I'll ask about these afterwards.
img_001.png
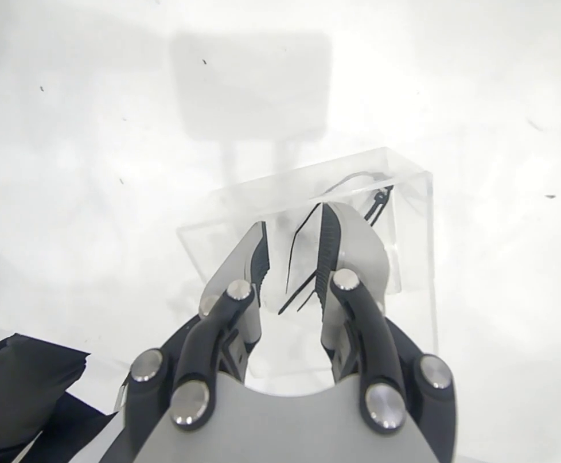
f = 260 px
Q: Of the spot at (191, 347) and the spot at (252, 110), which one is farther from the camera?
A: The spot at (252, 110).
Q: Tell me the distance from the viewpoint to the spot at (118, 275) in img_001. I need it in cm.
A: Roughly 16.8 cm.
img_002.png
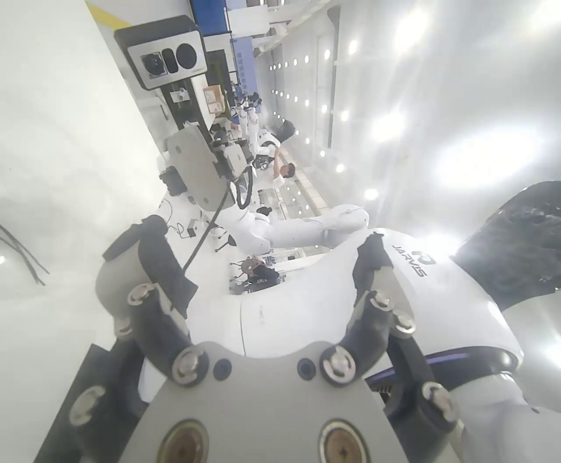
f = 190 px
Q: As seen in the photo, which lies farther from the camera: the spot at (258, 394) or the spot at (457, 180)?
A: The spot at (457, 180).
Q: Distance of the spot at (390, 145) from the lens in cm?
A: Roughly 401.2 cm.
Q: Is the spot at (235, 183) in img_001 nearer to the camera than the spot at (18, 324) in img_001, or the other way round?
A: The spot at (235, 183) in img_001.
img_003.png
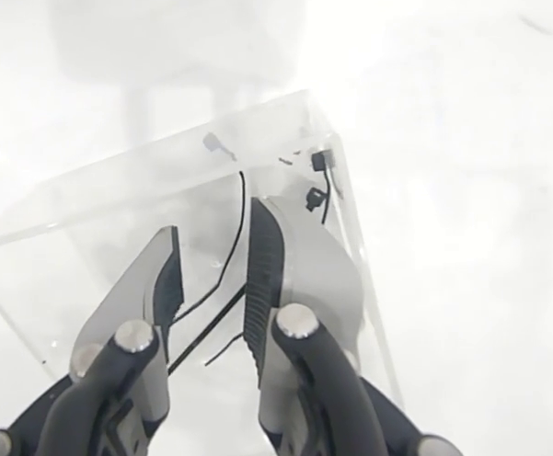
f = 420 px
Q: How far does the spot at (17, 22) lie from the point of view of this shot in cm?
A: Roughly 10.2 cm.
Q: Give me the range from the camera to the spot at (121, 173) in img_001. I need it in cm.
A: Roughly 13.4 cm.
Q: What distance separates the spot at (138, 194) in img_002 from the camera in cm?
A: Roughly 50.0 cm.
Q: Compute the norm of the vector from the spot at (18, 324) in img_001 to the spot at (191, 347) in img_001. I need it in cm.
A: Roughly 21.5 cm.
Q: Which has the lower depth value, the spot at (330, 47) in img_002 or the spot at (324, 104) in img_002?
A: The spot at (330, 47) in img_002.
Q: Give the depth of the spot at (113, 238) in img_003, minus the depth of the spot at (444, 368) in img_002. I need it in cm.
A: -13.3 cm.
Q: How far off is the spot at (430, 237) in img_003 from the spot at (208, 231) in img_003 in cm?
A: Roughly 7.1 cm.
